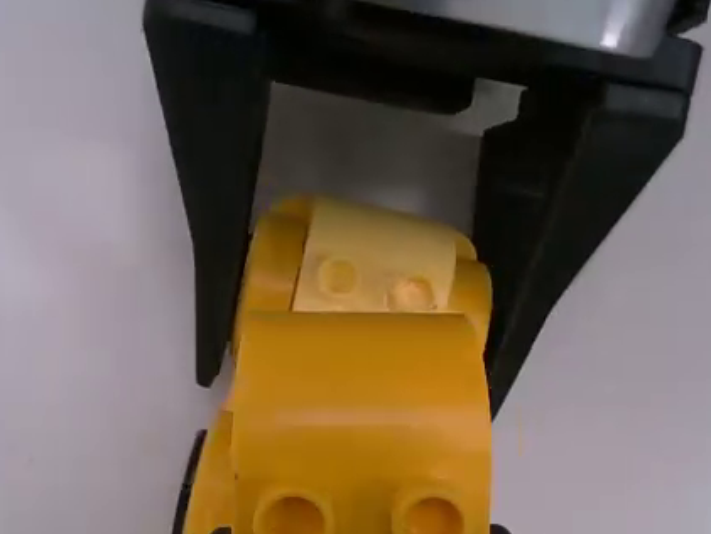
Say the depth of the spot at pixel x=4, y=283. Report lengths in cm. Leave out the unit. 16.6
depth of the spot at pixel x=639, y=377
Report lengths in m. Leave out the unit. 0.182
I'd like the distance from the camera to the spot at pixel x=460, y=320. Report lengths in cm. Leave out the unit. 9.5
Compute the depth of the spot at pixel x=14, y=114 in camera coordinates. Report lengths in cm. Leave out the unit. 17.8
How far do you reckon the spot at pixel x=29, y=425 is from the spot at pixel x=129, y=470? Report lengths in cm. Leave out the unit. 2.7
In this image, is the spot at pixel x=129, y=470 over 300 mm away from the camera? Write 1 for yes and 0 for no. 0
